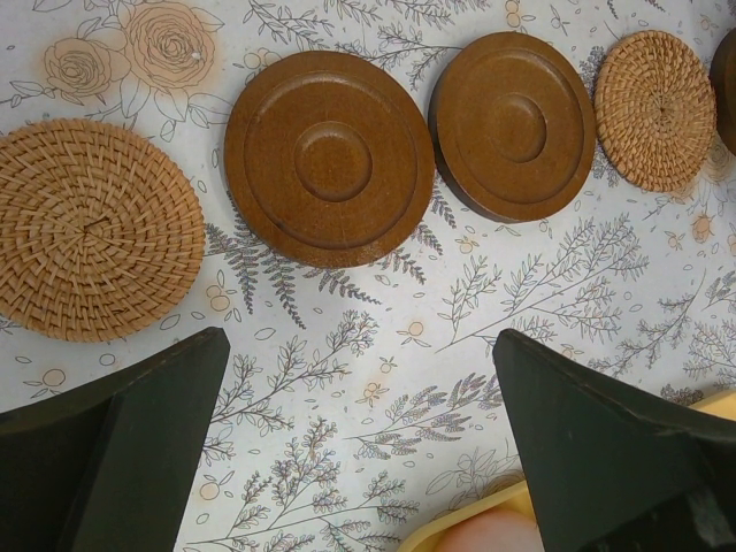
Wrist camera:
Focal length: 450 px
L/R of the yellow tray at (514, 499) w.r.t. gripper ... right
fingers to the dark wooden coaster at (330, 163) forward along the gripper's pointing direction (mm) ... 112
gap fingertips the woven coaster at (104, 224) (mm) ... 132
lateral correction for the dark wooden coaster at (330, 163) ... left
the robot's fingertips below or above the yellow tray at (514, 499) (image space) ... above
